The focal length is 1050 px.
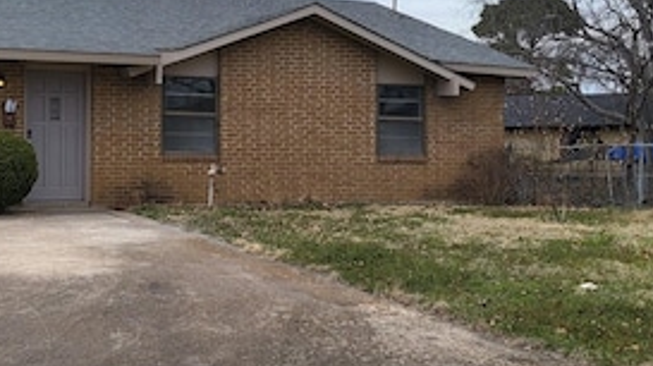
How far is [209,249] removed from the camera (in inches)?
444

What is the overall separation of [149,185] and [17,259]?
6.80 meters

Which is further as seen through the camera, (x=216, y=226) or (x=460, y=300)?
(x=216, y=226)

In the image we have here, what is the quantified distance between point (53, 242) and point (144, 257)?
1.54 metres

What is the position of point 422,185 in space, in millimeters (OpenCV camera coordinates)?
(1711, 36, 19256)

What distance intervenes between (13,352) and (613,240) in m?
8.29

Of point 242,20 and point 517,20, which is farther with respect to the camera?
point 517,20

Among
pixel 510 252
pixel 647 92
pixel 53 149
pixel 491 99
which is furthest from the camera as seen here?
pixel 647 92

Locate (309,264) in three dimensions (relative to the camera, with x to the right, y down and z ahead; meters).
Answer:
(-0.17, 0.79, 10.38)

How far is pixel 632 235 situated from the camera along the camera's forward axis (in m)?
13.6

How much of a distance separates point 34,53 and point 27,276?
694 centimetres

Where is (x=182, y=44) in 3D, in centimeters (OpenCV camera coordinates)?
(-233, -225, 1688)

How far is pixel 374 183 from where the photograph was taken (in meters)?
18.7

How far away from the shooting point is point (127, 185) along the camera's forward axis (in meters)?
16.7

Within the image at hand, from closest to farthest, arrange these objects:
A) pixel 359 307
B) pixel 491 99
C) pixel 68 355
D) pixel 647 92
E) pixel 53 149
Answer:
pixel 68 355 → pixel 359 307 → pixel 53 149 → pixel 491 99 → pixel 647 92

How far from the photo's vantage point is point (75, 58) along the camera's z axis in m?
15.5

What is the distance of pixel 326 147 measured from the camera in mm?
18150

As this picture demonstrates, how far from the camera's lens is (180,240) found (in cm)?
1199

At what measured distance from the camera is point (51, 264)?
9813 mm

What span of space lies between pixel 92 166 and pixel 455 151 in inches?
268

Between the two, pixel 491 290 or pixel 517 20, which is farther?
pixel 517 20

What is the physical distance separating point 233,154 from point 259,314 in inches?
379

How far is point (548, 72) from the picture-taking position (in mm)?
31541
